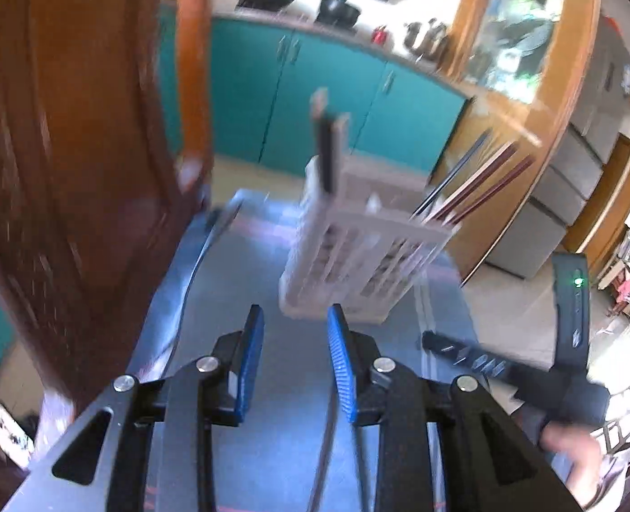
Query: Camera distance of the spot at (508, 222), in metres? Roughly is fine.
Result: approx. 0.74m
Query: What's the distance between the spot at (508, 222) and the spot at (352, 470), in metres? Roughly is fine.
Result: approx. 0.86m
Query: I'd like the distance from the camera to the spot at (352, 470). In metres, please. Roughly is fine.
Result: approx. 0.20m
Query: Do you think the spot at (428, 402) or the spot at (311, 272) is closer to the camera?
Result: the spot at (428, 402)
Query: Determine the distance from the spot at (395, 325) to the spot at (356, 78). In metres, please. Roughly is fine.
Result: approx. 1.10m
Query: how far away is the spot at (395, 325) from the camera in this shot
In metres, please. Roughly is fine.
Result: approx. 0.34m
